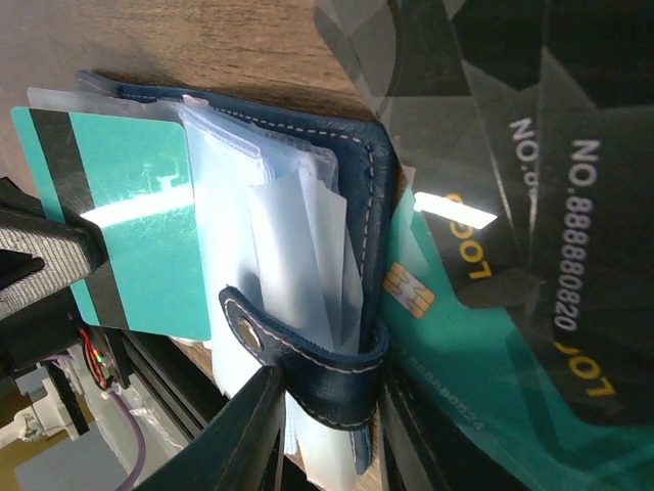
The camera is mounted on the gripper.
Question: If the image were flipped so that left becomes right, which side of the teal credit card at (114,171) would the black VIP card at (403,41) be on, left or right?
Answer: left

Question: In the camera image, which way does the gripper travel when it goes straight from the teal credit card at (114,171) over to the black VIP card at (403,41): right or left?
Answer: right

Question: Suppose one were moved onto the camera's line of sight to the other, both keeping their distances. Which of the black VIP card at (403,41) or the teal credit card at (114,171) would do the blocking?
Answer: the black VIP card

